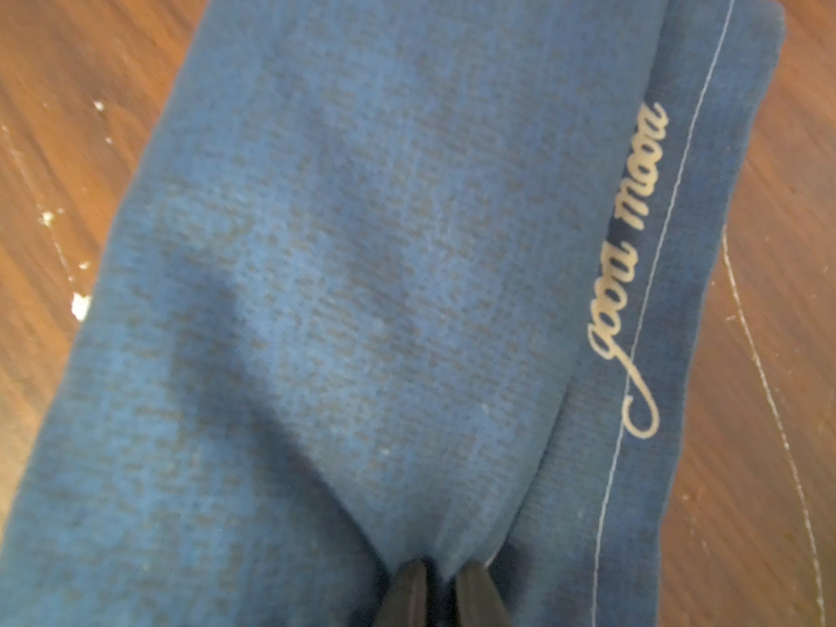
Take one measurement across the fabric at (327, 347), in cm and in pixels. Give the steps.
True size ≈ 14.6 cm
Opposite edges: (94, 300), (680, 419)
Size in pixels = √((680 - 94)² + (419 - 300)²) = 598 px
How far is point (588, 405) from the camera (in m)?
0.108
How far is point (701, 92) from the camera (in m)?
0.129
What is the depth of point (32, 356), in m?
0.109
